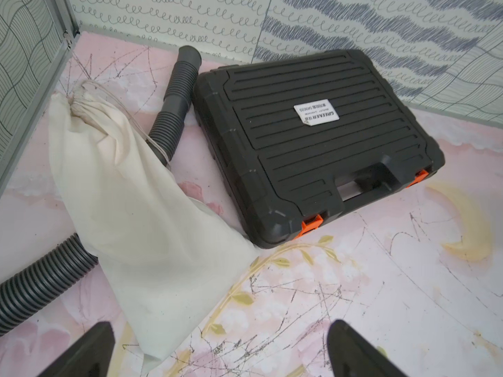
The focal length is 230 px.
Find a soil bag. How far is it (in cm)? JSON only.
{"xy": [122, 201], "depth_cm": 23.4}
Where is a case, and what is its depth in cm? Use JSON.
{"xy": [305, 143], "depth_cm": 34.6}
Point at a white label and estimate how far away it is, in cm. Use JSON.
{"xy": [317, 113], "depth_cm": 37.5}
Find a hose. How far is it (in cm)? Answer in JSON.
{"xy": [0, 302], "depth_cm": 24.0}
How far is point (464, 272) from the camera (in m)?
0.402
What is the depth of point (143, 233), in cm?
23.1
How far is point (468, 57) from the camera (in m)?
0.480
